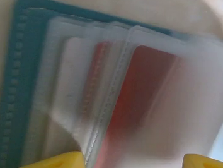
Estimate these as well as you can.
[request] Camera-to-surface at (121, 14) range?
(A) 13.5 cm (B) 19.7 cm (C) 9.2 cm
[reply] (C)
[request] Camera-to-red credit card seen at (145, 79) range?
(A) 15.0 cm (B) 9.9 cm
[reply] (B)
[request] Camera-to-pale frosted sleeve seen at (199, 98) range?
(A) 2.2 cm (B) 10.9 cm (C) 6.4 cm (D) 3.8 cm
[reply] (B)
